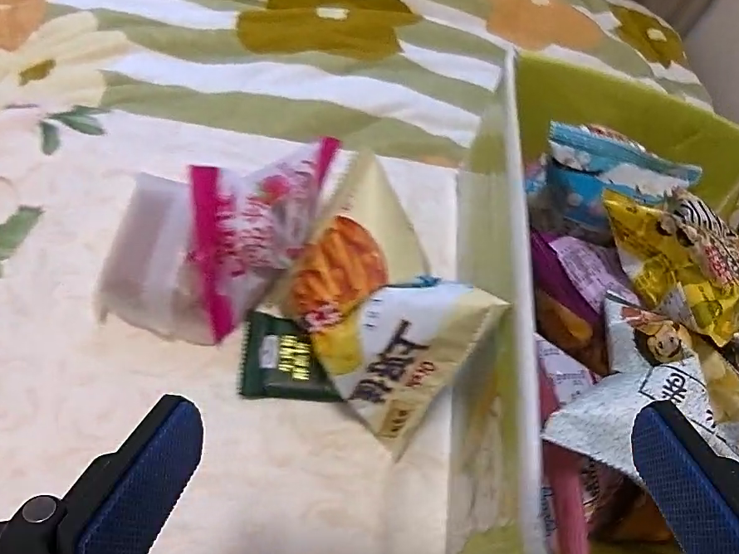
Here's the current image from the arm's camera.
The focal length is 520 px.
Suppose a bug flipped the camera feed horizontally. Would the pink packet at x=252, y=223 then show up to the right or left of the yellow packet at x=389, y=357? right
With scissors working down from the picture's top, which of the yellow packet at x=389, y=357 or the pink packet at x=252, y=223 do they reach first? the pink packet
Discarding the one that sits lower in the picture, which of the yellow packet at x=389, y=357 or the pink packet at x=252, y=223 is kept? the pink packet
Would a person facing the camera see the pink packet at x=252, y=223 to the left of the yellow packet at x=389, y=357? no
